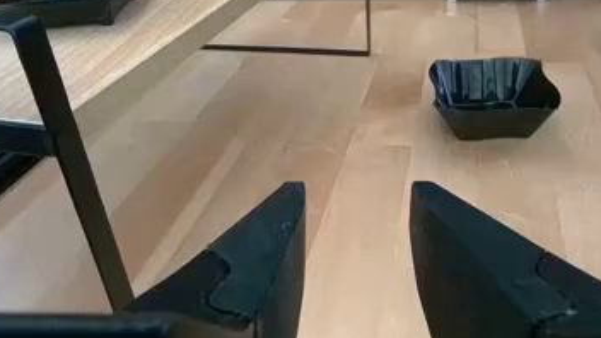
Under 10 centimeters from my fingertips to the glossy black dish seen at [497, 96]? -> no
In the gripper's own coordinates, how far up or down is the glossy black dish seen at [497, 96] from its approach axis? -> 7.7 centimeters down
